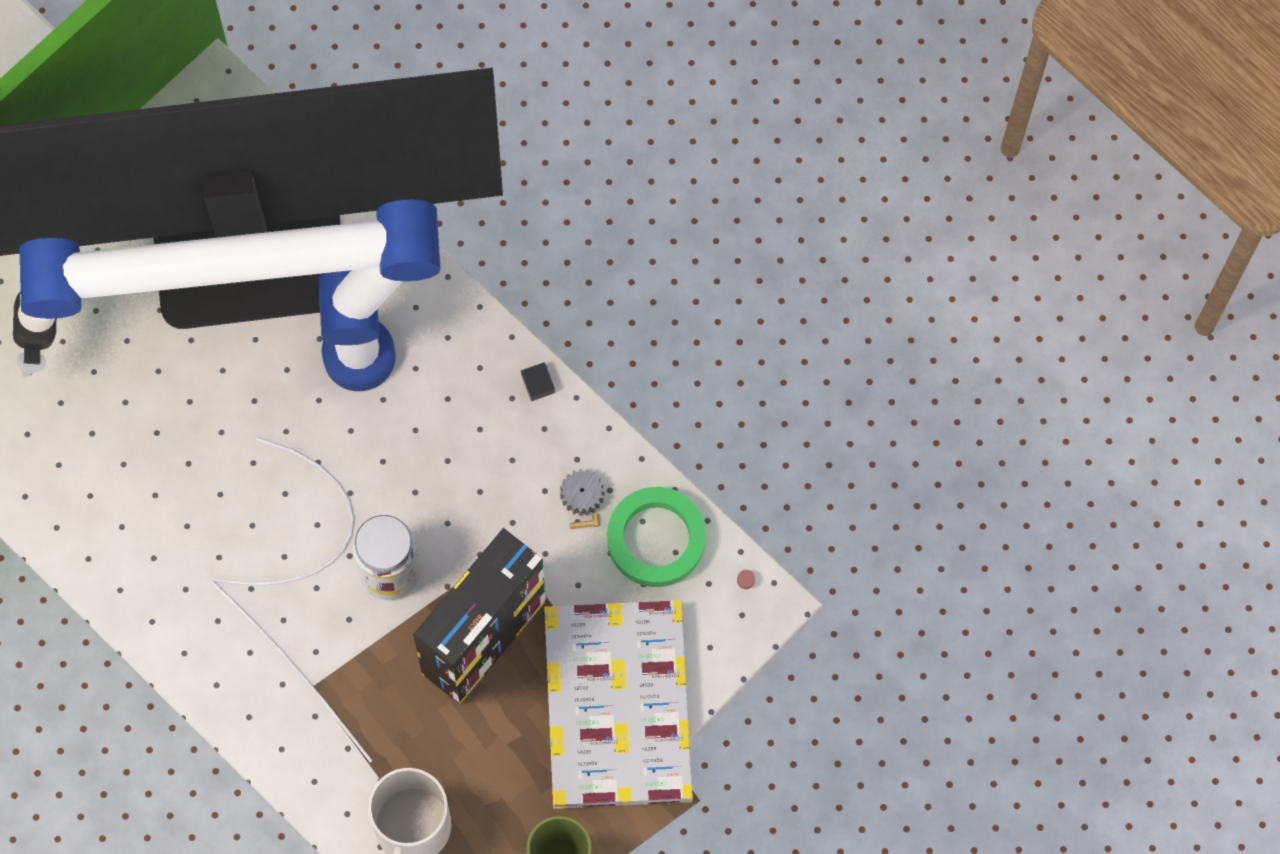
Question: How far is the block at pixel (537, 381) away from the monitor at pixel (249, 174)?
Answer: My estimate is 0.44 metres.

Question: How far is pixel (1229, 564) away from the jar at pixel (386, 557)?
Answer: My estimate is 1.51 metres.

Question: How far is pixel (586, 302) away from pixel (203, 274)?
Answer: My estimate is 1.37 metres.

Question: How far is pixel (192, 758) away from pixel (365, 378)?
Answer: My estimate is 0.98 metres.

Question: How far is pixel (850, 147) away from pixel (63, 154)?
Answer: My estimate is 1.64 metres.

